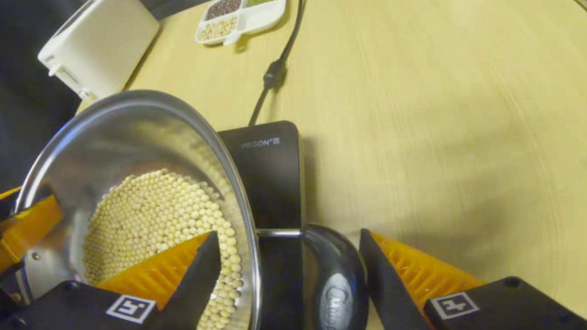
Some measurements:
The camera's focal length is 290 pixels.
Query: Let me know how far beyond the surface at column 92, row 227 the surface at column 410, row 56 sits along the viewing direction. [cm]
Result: 4.3 centimetres
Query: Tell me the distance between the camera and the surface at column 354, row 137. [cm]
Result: 25.6 centimetres
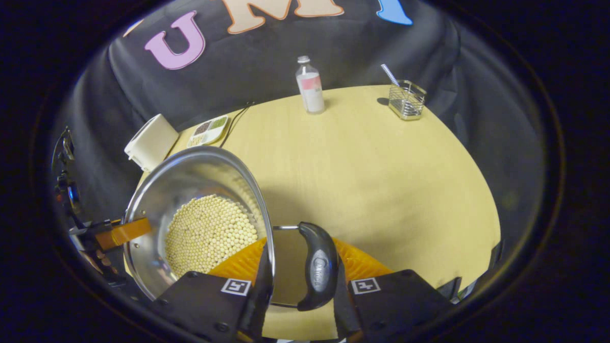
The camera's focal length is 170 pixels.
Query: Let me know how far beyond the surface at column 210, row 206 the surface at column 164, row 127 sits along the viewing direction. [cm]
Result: 25.7 centimetres
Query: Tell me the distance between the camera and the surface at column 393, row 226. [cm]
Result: 23.7 centimetres
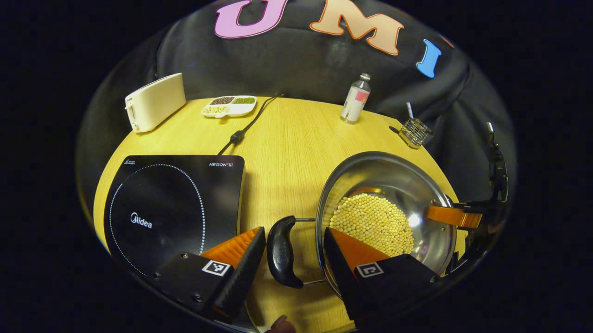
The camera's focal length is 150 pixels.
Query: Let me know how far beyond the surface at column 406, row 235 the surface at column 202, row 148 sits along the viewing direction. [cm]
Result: 8.4 centimetres
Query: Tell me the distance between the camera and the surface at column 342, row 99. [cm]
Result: 51.2 centimetres
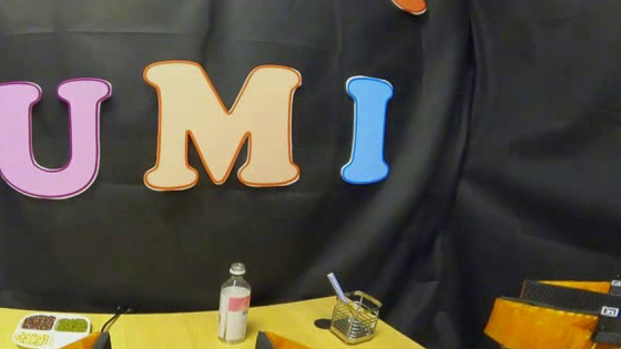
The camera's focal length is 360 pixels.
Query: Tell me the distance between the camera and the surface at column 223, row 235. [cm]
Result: 76.1 centimetres
